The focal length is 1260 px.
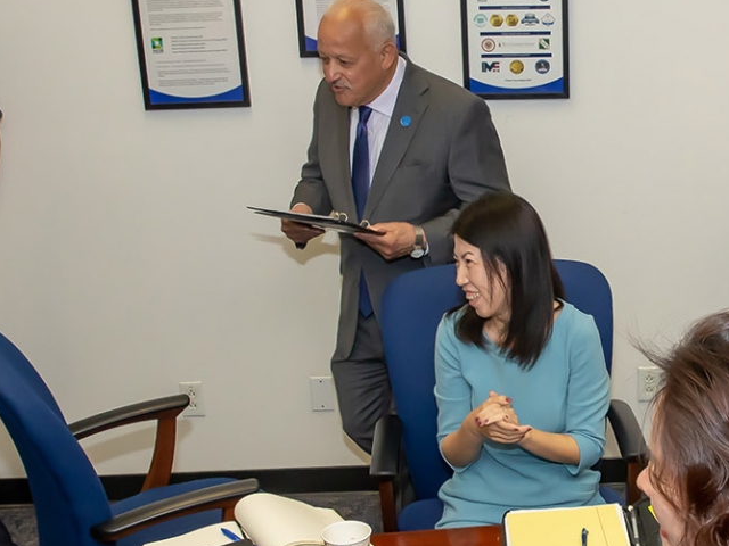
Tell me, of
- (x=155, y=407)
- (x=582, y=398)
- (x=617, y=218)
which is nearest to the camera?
(x=582, y=398)

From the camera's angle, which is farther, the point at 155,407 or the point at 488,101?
the point at 488,101

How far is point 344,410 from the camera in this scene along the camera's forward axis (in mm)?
3794

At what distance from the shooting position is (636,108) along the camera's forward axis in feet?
13.3

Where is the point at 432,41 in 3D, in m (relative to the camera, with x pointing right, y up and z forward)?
(0.23, 0.73, 4.12)

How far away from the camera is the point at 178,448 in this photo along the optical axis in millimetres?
4623

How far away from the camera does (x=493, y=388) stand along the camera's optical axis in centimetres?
275

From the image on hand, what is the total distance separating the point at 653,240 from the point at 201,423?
1.69m

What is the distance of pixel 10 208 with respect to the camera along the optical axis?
4464 mm

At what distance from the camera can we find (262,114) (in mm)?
4280

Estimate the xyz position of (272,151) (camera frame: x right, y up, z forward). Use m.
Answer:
(-0.28, 0.39, 4.30)

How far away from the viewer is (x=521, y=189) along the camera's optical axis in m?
4.19

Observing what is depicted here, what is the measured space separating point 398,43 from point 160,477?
156 centimetres

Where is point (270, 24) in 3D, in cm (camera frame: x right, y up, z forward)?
(-27, 77, 420)

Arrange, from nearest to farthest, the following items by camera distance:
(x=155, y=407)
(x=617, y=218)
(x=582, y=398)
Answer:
(x=582, y=398) < (x=155, y=407) < (x=617, y=218)

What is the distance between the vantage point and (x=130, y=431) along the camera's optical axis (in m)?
4.65

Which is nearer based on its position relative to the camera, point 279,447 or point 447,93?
point 447,93

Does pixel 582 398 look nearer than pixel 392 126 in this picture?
Yes

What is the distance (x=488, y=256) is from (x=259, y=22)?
1.82m

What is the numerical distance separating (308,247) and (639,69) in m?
1.24

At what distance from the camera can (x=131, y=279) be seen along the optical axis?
176 inches

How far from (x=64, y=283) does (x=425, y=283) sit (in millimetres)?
1796

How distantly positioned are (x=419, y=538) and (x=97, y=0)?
249cm
